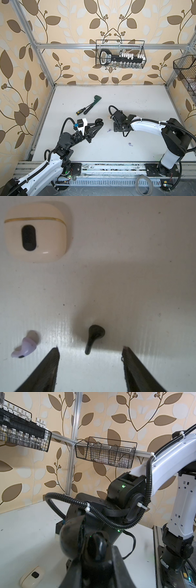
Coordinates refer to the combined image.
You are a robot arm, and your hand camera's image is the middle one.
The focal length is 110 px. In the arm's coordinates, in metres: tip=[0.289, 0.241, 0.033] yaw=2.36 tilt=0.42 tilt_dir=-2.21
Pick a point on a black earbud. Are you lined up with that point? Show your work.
Black earbud: at (93, 336)
Where the gripper would land: (90, 342)
Error right in the picture: about 0.003 m
Error up in the picture: about 0.006 m
Picture right, in the arm's axes = (cos(yaw), sin(yaw)) = (cos(2.36), sin(2.36)) = (-0.710, 0.704)
Picture up, in the arm's axes = (-sin(yaw), cos(yaw)) = (-0.704, -0.710)
Move = error right * picture right + error up * picture up = 0.003 * (-0.710, 0.704) + 0.006 * (-0.704, -0.710) = (-0.006, -0.002) m
Target = tip + move = (0.289, 0.241) + (-0.006, -0.002) = (0.283, 0.239) m
Length of the move = sqrt((-0.006)^2 + (-0.002)^2) = 0.006 m
Lined up (within 0.02 m)? 0.006 < 0.02, so yes
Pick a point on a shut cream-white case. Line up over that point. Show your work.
Shut cream-white case: at (34, 232)
Where the gripper would land: (90, 342)
Error right in the picture: about -0.044 m
Error up in the picture: about 0.094 m
Picture right, in the arm's axes = (cos(yaw), sin(yaw)) = (cos(2.36), sin(2.36)) = (-0.710, 0.704)
Picture up, in the arm's axes = (-sin(yaw), cos(yaw)) = (-0.704, -0.710)
Move = error right * picture right + error up * picture up = -0.044 * (-0.710, 0.704) + 0.094 * (-0.704, -0.710) = (-0.035, -0.098) m
Target = tip + move = (0.289, 0.241) + (-0.035, -0.098) = (0.254, 0.143) m
Length of the move = sqrt((-0.035)^2 + (-0.098)^2) = 0.104 m
Lined up before the move (within 0.02 m)? 0.104 >= 0.02, so no
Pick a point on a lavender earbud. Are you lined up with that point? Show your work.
Lavender earbud: at (25, 344)
Where the gripper would land: (90, 342)
Error right in the picture: about -0.064 m
Error up in the picture: about -0.002 m
Picture right, in the arm's axes = (cos(yaw), sin(yaw)) = (cos(2.36), sin(2.36)) = (-0.710, 0.704)
Picture up, in the arm's axes = (-sin(yaw), cos(yaw)) = (-0.704, -0.710)
Move = error right * picture right + error up * picture up = -0.064 * (-0.710, 0.704) + (-0.002) * (-0.704, -0.710) = (0.047, -0.044) m
Target = tip + move = (0.289, 0.241) + (0.047, -0.044) = (0.336, 0.197) m
Length of the move = sqrt(0.047^2 + (-0.044)^2) = 0.064 m
Lined up (within 0.02 m)? 0.064 >= 0.02, so no
